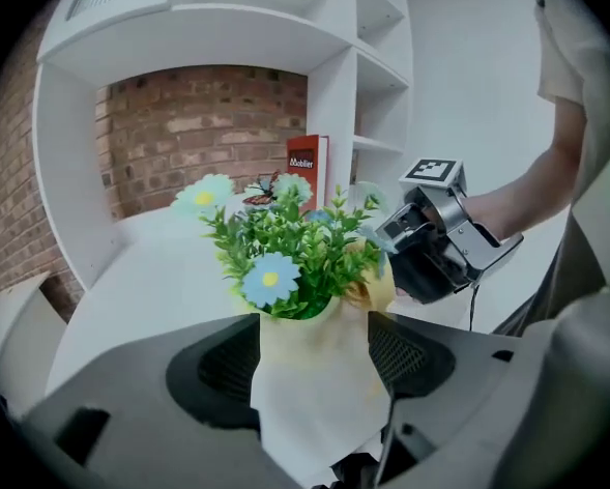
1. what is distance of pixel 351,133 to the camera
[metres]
0.332 m.
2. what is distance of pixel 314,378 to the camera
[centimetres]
14.2 cm.
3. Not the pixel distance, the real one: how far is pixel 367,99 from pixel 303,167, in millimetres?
475 mm.
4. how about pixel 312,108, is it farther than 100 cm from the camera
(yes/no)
No.
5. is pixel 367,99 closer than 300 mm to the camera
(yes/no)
No.
